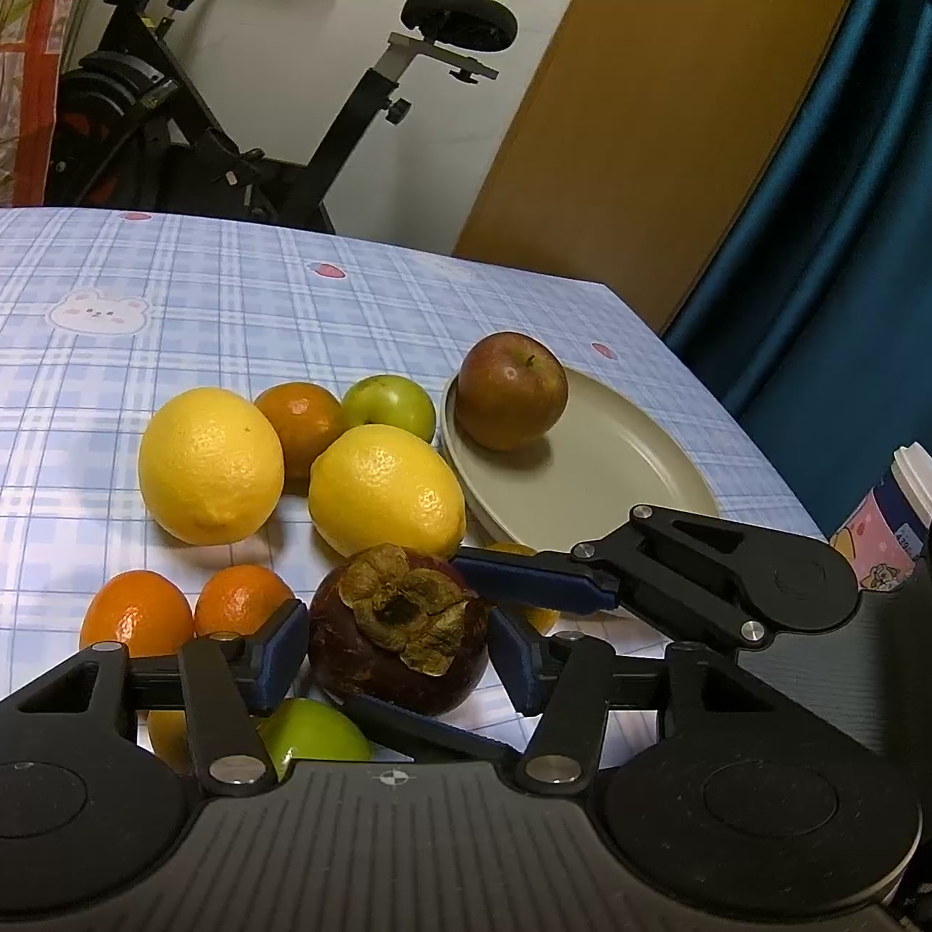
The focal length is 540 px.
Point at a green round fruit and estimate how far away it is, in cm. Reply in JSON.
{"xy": [388, 409], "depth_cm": 23.3}
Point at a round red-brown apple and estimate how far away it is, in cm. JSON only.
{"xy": [510, 391], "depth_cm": 26.1}
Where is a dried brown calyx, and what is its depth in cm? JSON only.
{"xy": [398, 631], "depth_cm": 13.9}
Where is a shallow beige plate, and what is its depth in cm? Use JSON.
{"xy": [657, 474], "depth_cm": 33.2}
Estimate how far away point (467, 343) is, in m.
0.38
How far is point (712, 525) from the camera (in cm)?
15.5
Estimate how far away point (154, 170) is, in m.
0.89
